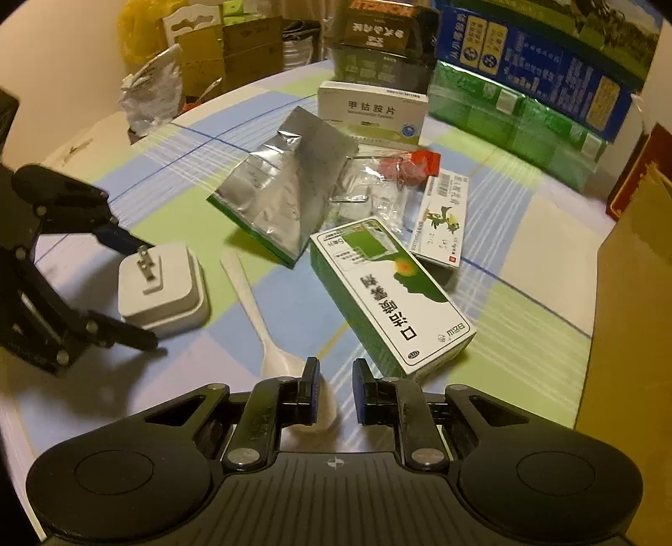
real distance the surface at (315, 219) to the surface at (232, 95): 0.372 meters
straight-line distance the surface at (251, 76) to the surface at (245, 347): 1.253 meters
more distant of the surface at (232, 95) / the surface at (541, 397): the surface at (232, 95)
the surface at (367, 491) to the surface at (510, 85) dist: 0.463 meters
the surface at (510, 85) depth: 0.305 meters
the surface at (315, 219) depth value: 0.253 meters
the surface at (245, 347) or the surface at (367, 491) in front: the surface at (367, 491)
